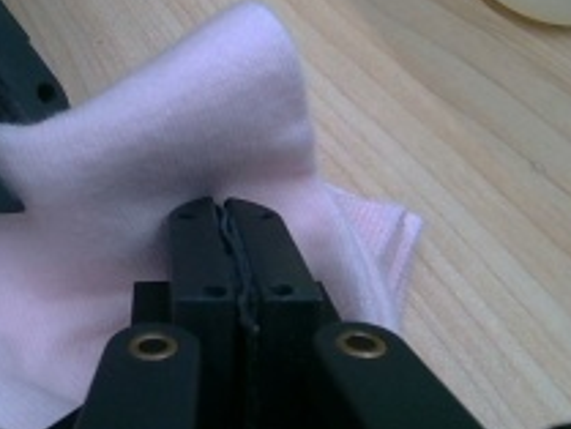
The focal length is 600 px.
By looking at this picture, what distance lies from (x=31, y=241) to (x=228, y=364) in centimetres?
3.9

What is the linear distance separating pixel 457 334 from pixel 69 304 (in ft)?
0.261

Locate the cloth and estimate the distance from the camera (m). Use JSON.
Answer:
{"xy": [192, 110], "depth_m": 0.079}

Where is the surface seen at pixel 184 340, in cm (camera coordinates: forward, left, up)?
(5.8, 1.0, -1.2)

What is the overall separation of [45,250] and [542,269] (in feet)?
0.357

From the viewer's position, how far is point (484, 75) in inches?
6.78

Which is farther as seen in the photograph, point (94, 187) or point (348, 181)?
point (348, 181)

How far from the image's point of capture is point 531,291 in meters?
0.140

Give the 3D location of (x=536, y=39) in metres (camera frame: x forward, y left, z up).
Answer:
(0.186, -0.070, 0.050)

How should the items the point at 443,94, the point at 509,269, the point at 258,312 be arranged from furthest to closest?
1. the point at 443,94
2. the point at 509,269
3. the point at 258,312

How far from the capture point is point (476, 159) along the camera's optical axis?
0.156 m

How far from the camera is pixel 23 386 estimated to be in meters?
0.085

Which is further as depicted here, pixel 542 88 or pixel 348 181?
pixel 542 88

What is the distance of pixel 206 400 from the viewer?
65 millimetres

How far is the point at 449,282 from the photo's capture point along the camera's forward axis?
13.5cm

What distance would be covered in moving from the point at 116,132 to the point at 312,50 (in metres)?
0.095

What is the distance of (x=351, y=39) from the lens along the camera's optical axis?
16.7 centimetres

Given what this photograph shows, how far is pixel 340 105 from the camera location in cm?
15.4
